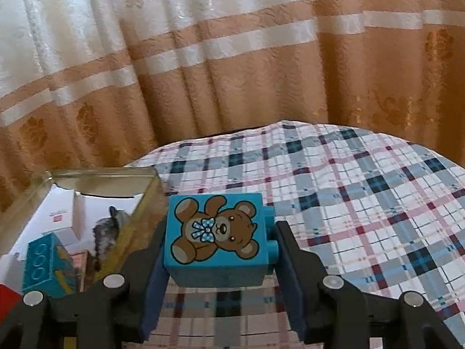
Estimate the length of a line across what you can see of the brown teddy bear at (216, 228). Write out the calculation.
True size ≈ 2.8 cm
Edge pixels: (181, 231), (256, 225)
Apparent size = √((256 - 181)² + (231 - 225)²) = 75 px
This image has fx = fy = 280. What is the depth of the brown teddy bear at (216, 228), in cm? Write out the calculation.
Depth = focal length × true size / apparent size = 280 × 2.8 / 75 = 10.5 cm
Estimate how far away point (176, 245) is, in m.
0.10
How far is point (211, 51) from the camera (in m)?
0.43
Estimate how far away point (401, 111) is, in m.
0.52
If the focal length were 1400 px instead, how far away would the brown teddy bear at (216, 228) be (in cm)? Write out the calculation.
Depth = focal length × true size / apparent size = 1400 × 2.8 / 75 = 52.3 cm
